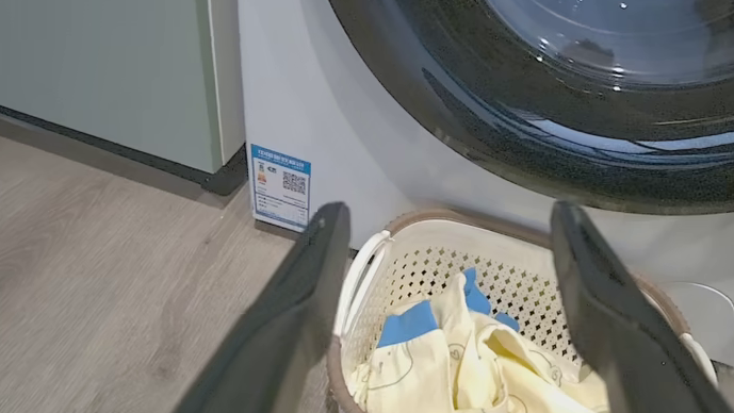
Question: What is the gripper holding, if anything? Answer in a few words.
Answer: Nothing.

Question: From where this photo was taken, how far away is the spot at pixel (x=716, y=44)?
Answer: The camera is 13.3 inches from the spot at pixel (x=716, y=44).

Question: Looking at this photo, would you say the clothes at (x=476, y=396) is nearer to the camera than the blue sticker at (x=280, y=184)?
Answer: yes

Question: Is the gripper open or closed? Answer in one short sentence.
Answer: The gripper is open.

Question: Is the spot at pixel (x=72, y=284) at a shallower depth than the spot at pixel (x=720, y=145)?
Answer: no

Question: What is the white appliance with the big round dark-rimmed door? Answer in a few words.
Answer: A front-loading laundry machine.

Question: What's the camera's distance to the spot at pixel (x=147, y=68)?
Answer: 21.0 inches.

